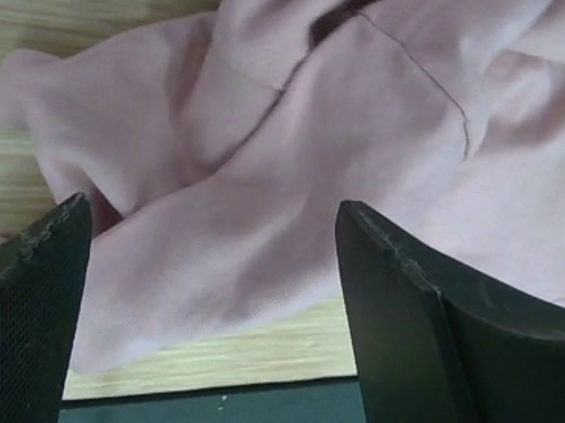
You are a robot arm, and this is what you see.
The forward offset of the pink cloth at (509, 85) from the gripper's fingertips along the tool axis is 8 cm.
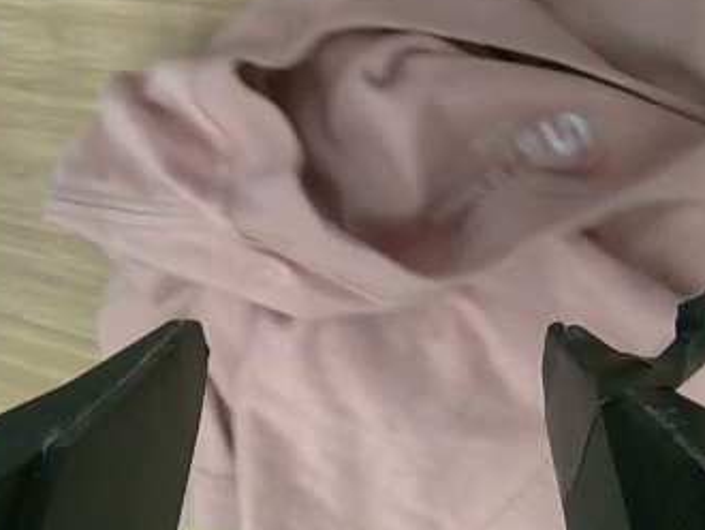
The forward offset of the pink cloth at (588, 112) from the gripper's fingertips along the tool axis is 9 cm.
